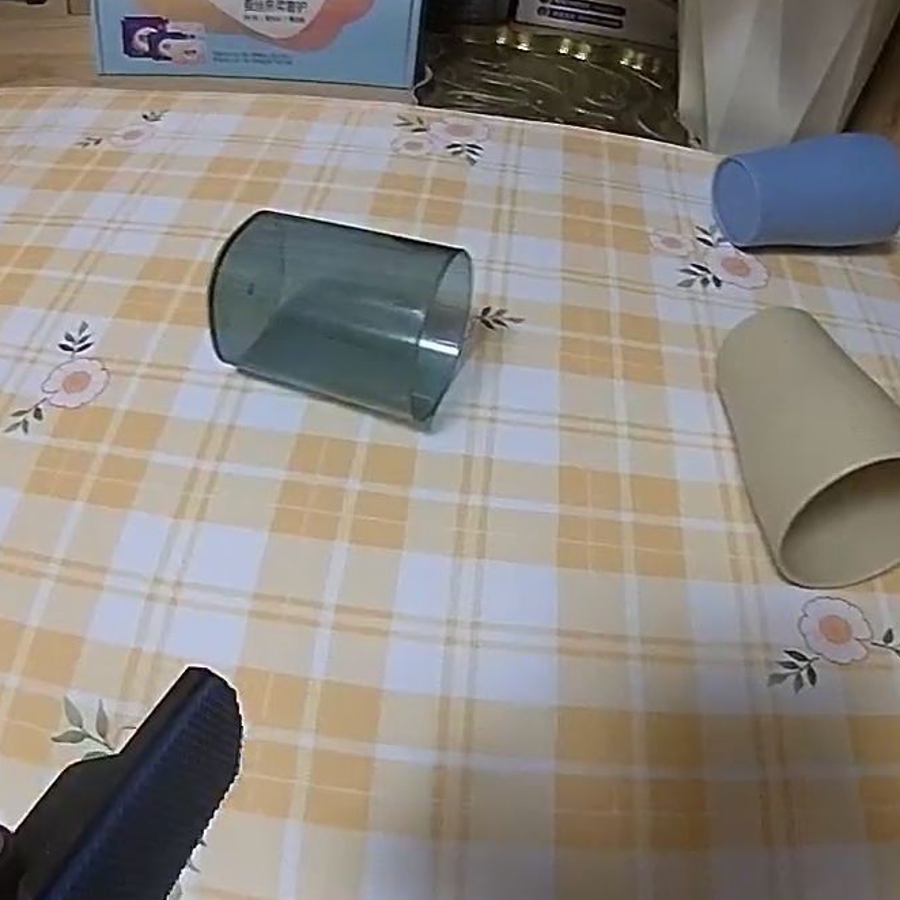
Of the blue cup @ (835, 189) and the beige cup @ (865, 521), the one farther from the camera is the blue cup.
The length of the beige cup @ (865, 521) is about 4.8 in.
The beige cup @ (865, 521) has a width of 2.5 in.
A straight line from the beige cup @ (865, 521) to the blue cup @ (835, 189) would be 8.9 in long.
